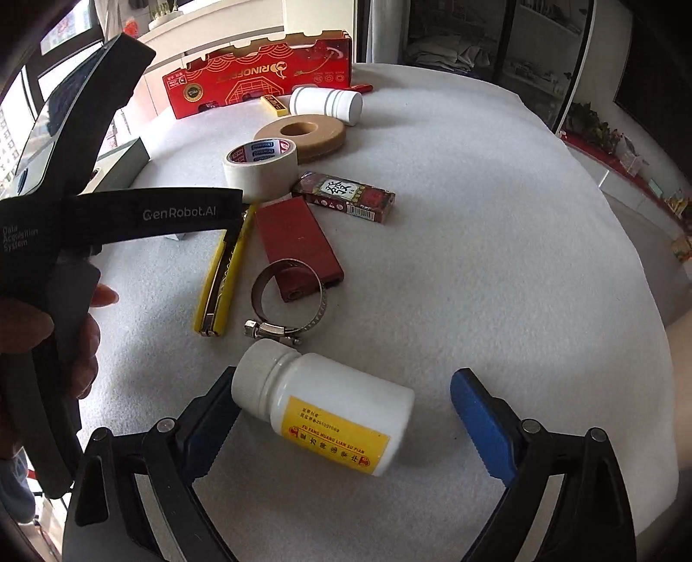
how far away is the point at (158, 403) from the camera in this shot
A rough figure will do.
4 inches
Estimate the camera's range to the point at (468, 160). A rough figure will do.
8 inches
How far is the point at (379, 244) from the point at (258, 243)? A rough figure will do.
3 inches
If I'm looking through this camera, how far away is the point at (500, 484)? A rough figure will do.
3 inches
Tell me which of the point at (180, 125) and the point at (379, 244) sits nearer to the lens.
The point at (379, 244)
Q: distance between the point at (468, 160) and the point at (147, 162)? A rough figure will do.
14 inches
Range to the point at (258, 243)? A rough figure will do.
6 inches
